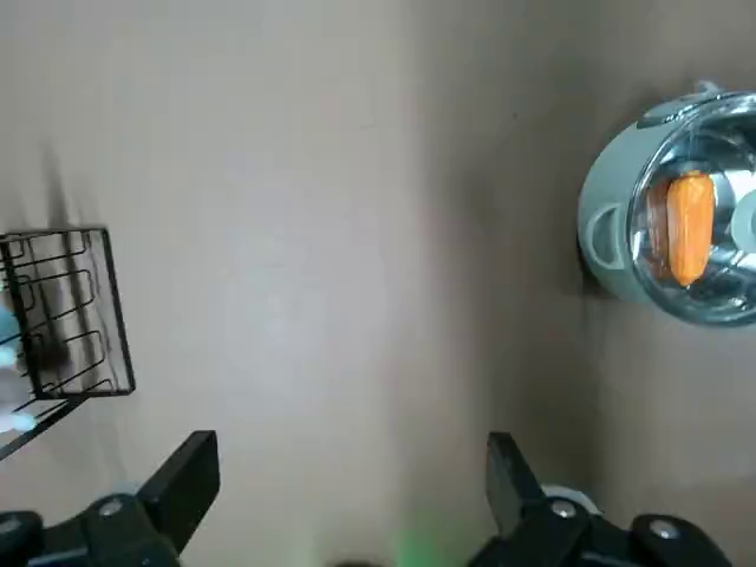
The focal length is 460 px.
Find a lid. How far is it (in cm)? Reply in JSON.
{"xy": [691, 215], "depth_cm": 51.9}
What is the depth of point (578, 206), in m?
0.592
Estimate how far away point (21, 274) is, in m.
0.595
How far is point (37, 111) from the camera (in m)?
0.556
